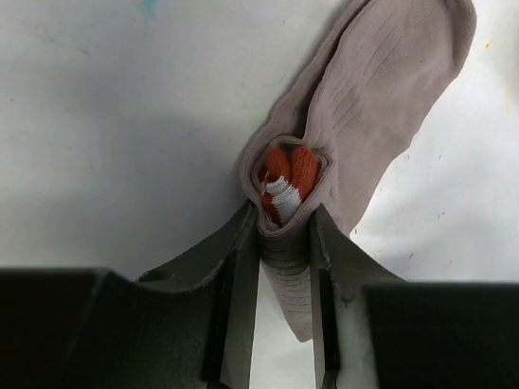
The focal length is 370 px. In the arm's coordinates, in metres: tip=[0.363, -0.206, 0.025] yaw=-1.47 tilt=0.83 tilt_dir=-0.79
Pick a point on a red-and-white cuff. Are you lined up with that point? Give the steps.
Red-and-white cuff: at (283, 185)
Where the gripper would land if lowered straight down: (287, 208)
Gap right in the picture ≈ -0.007 m
Gap up in the picture ≈ 0.016 m
Picture right, in the arm's axes = (cos(yaw), sin(yaw)) = (cos(-1.47), sin(-1.47)) = (0.101, -0.995)
Picture up, in the arm's axes = (-sin(yaw), cos(yaw)) = (0.995, 0.101)
Move = gap right * picture right + gap up * picture up = -0.007 * (0.101, -0.995) + 0.016 * (0.995, 0.101) = (0.015, 0.009) m
Goal = tip + move = (0.363, -0.206) + (0.015, 0.009) = (0.378, -0.197) m
Length of the move = sqrt(0.015^2 + 0.009^2) = 0.017 m
Lined up (within 0.02 m)? 0.017 < 0.02, so yes
